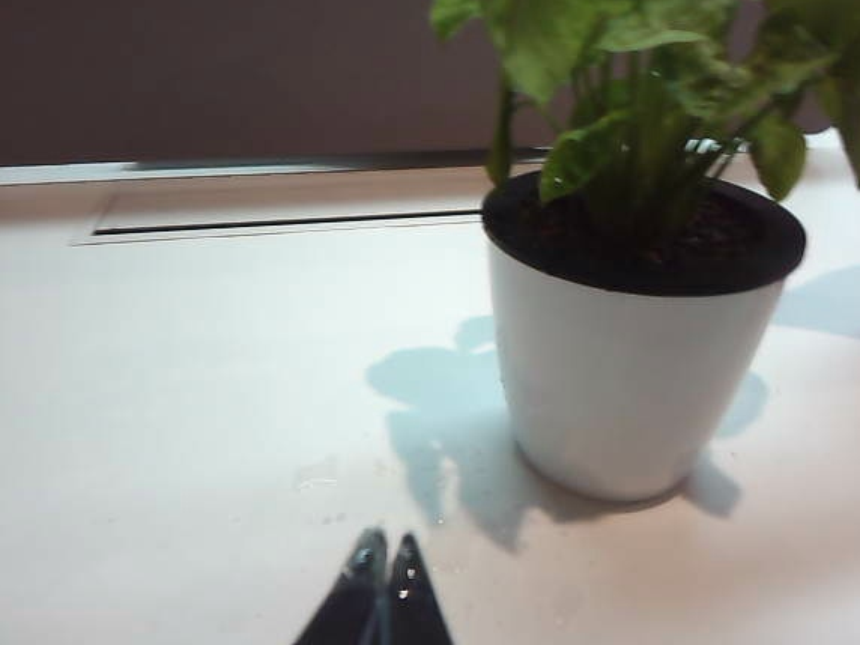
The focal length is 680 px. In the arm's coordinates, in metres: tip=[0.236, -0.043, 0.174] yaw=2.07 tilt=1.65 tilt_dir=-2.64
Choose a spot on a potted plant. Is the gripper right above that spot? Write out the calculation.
Potted plant: pixel (641, 268)
Spot straight below the gripper: below the image
Gap right in the image ≈ 0.075 m
Gap up in the image ≈ 0.160 m
Image right, in the arm's axes = (cos(yaw), sin(yaw)) = (cos(2.07), sin(2.07)) = (-0.479, 0.878)
Image up, in the arm's axes = (-sin(yaw), cos(yaw)) = (-0.878, -0.479)
Move = gap right * image right + gap up * image up = 0.075 * (-0.479, 0.878) + 0.160 * (-0.878, -0.479) = (-0.176, -0.011) m
Target = tip + move = (0.236, -0.043) + (-0.176, -0.011) = (0.060, -0.054) m
Length of the move = sqrt((-0.176)^2 + (-0.011)^2) = 0.176 m
Lined up (within 0.02 m)? 0.176 >= 0.02, so no
